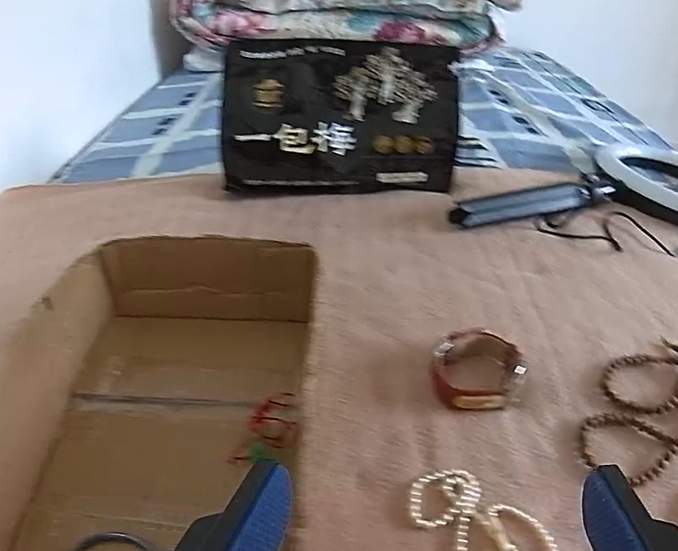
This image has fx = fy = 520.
[request] the camera and the cardboard box seen at (121, 278) less than 27 centimetres apart?
[reply] no
[request] Estimate the distance that separates the cardboard box seen at (121, 278) and the surface at (394, 353). I need it in cm.
[reply] 20.0 centimetres
[request] Tell me how far into the scene the surface at (552, 517) sits, measured from the camera. I need it in cm.
[reply] 22.7 centimetres
[request] Give me the depth of the surface at (231, 160). I need it in cm.
[reply] 48.8 centimetres
[request] Please tell me the depth of the surface at (394, 353) as seen from the camera. I need it in cm.
[reply] 33.1 centimetres
